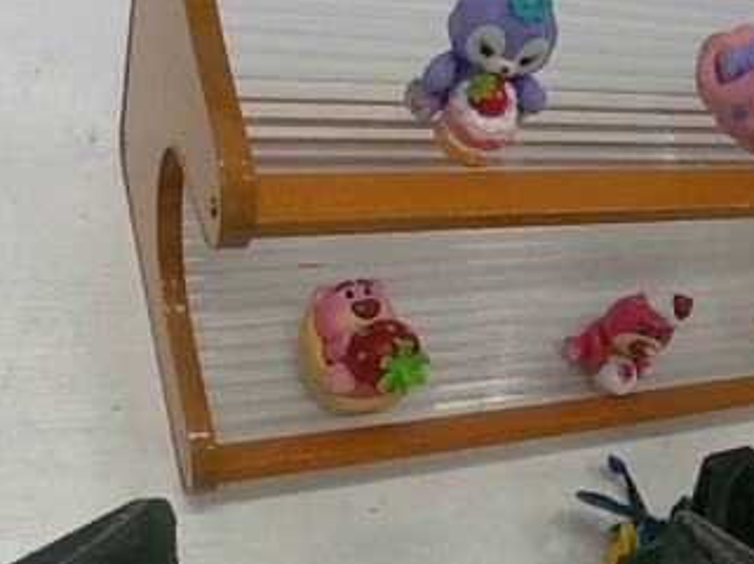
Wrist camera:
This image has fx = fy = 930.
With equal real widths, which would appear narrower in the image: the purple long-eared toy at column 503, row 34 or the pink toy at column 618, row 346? The pink toy.
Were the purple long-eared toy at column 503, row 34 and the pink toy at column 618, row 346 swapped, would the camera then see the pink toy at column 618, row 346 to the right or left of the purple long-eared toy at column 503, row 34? Left.
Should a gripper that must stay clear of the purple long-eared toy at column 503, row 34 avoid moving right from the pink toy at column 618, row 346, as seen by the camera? No.
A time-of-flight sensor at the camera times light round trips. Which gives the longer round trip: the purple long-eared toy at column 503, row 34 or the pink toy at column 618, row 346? The pink toy.
